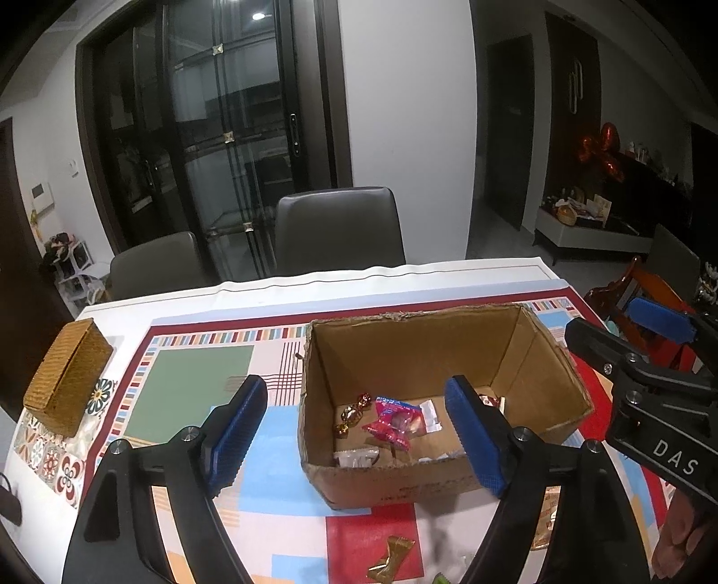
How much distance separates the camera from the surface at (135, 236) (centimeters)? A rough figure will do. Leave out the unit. 143
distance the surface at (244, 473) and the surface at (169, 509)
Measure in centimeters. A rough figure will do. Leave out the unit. 13
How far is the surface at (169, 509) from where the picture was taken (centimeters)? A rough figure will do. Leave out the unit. 22
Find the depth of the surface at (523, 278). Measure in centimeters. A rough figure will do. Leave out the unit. 55
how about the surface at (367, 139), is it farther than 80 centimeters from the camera yes
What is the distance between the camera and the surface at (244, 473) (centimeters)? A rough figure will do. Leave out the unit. 27
